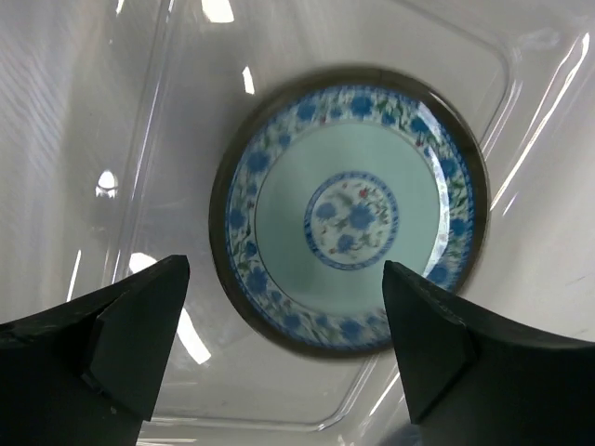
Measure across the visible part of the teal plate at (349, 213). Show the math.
Real size ≈ 14.8 cm
Opposite edges: (231, 300), (459, 118)
Size in pixels = sqrt((459 - 231)^2 + (300 - 118)^2) = 292 px
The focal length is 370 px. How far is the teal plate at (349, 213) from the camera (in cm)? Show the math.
Depth = focal length * real size / size in pixels = 370 * 14.8 / 292 = 18.8 cm
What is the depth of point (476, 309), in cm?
9.2
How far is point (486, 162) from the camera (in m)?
0.221
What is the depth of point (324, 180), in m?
0.191
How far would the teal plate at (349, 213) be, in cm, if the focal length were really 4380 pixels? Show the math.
Depth = focal length * real size / size in pixels = 4380 * 14.8 / 292 = 222.0 cm
